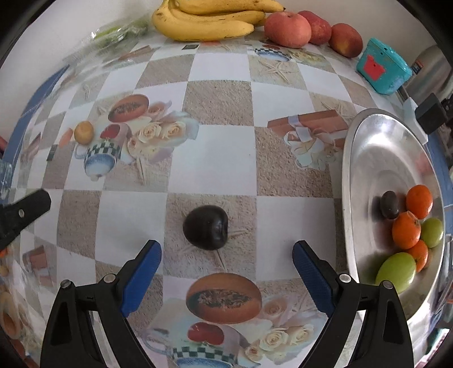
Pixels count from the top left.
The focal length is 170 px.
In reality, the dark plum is 2.8 centimetres wide.
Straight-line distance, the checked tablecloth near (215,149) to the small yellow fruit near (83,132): 14.0 centimetres.
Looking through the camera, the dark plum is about 10.0 centimetres away.
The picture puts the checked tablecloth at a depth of 13.5 centimetres.
